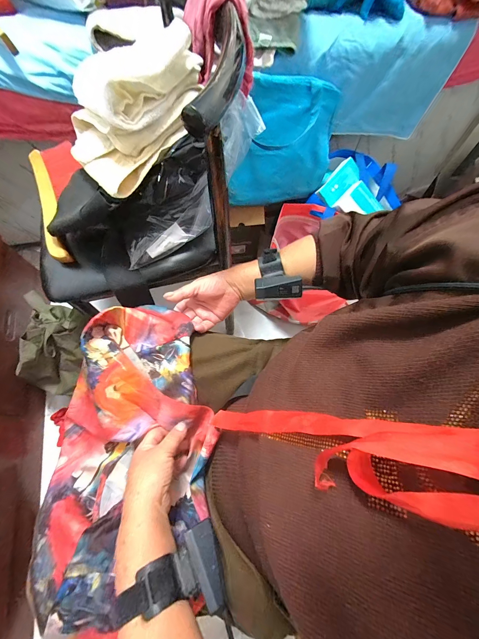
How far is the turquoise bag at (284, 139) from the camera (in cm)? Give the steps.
Opposite edges: (299, 75), (268, 205)
True size ≈ 33.7 cm
Size in the image = √((299 - 268)² + (205 - 75)²) = 134 px
Focal length ≈ 260 px
Depth = focal length × true size / size in the image = 260 × 33.7 / 134 = 65.4 cm
